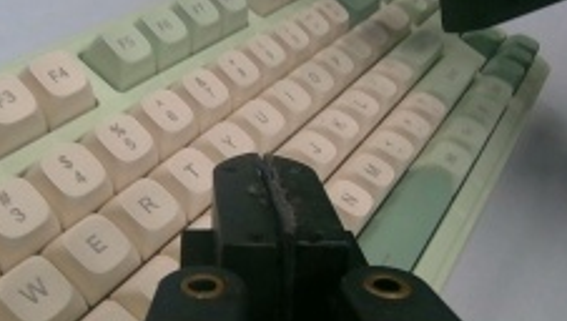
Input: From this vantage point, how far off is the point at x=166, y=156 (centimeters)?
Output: About 15.6 centimeters
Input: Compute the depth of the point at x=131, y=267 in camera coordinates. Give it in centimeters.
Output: About 12.7 centimeters
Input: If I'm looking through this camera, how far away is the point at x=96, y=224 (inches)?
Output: About 5.0 inches
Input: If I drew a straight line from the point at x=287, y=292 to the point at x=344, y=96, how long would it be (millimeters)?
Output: About 140 millimeters
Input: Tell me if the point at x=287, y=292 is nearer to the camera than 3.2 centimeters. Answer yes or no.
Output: No
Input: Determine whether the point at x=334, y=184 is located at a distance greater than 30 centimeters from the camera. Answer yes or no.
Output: No
